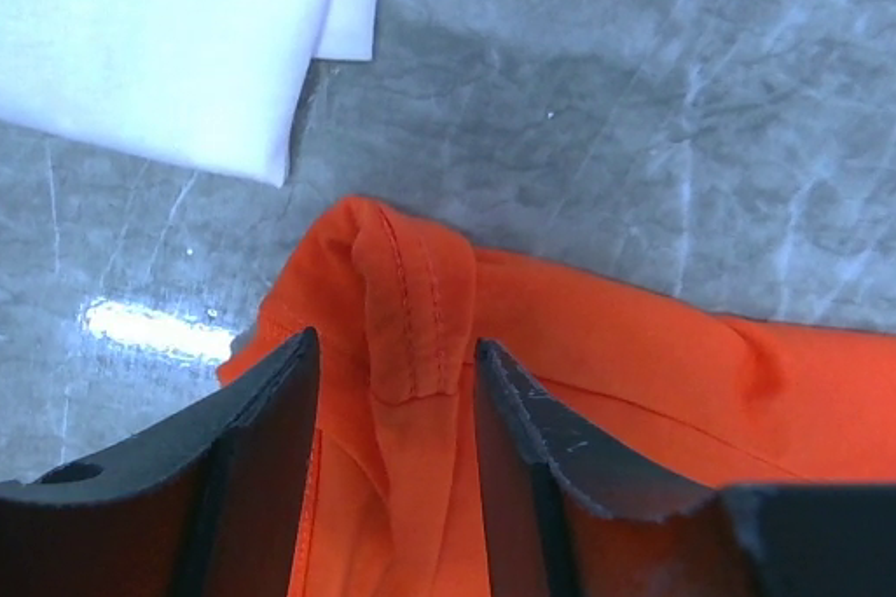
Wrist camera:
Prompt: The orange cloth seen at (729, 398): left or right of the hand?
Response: right

